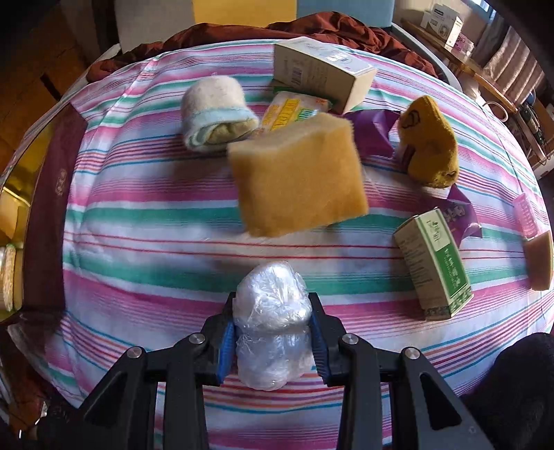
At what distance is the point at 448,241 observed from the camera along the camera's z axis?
4.39 inches

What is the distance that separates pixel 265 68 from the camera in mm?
216

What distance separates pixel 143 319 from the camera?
131 mm

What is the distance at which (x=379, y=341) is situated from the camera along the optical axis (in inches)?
4.92

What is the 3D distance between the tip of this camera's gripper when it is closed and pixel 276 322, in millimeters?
41

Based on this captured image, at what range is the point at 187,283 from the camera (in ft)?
0.458

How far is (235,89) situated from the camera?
0.147 meters

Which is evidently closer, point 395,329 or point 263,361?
point 263,361

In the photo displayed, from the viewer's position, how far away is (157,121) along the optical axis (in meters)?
0.189

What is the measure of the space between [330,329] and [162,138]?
0.223m

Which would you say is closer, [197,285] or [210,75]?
[197,285]

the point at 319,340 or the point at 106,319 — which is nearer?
the point at 319,340

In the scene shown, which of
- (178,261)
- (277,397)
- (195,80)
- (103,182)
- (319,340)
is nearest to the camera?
(319,340)

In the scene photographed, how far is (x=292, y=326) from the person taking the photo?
9.0 centimetres

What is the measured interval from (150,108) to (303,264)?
0.261m

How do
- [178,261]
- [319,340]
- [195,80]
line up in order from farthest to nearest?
[195,80], [178,261], [319,340]

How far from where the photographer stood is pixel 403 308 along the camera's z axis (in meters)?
0.131

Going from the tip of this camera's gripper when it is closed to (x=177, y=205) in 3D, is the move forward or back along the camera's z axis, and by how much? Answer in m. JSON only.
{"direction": "forward", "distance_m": 0.028}

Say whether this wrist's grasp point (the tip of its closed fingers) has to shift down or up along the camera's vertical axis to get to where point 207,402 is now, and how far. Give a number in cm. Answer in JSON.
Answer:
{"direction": "down", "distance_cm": 7.7}

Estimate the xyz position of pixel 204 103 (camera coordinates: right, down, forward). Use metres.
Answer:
(-0.054, -0.110, 0.137)

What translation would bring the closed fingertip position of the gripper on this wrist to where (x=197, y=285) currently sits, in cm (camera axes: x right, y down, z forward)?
(-5.3, -0.6, 1.0)

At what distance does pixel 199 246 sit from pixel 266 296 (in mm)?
77

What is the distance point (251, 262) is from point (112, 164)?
0.192 metres

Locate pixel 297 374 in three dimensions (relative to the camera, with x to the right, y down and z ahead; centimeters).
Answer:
(1.3, 6.6, 9.1)

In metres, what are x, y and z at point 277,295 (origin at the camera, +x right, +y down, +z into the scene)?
(0.002, 0.024, 0.094)

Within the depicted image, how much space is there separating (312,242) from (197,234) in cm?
8.3

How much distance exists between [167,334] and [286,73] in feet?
0.877
